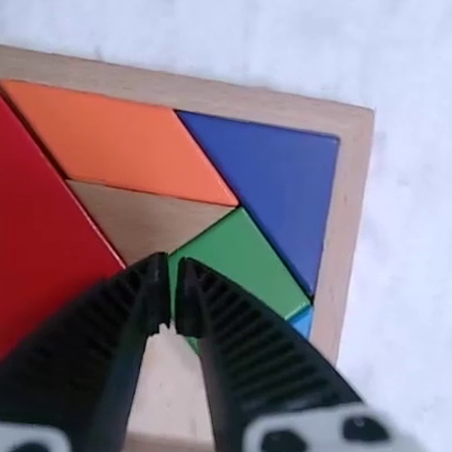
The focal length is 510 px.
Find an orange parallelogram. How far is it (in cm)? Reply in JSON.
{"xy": [116, 143], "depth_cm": 14.4}
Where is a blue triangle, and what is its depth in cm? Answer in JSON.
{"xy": [280, 187], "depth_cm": 14.4}
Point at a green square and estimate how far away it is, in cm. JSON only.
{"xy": [240, 266], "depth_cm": 14.4}
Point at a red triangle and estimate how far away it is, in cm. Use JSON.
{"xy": [20, 249], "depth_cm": 14.4}
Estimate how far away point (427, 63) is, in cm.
15.3
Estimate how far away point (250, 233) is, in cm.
14.4
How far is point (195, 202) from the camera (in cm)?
14.4
